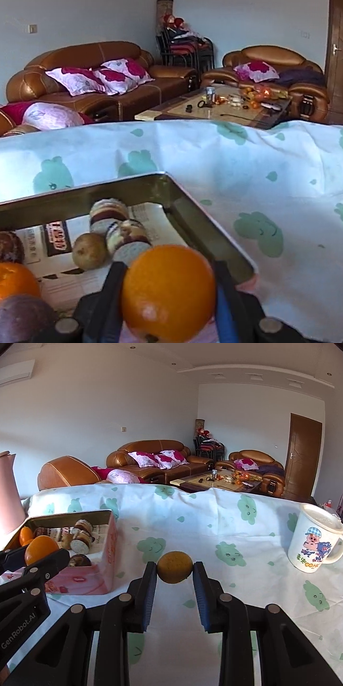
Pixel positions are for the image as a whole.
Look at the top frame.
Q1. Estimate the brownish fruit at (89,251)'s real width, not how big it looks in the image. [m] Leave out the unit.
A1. 0.028

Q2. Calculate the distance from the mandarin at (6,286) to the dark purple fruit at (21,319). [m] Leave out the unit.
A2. 0.048

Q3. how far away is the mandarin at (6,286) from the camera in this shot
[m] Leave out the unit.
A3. 0.161

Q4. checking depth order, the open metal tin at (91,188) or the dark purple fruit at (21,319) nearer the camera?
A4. dark purple fruit

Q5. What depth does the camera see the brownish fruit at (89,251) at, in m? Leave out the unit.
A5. 0.214

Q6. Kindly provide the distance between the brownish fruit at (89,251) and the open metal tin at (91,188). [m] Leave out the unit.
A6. 0.062

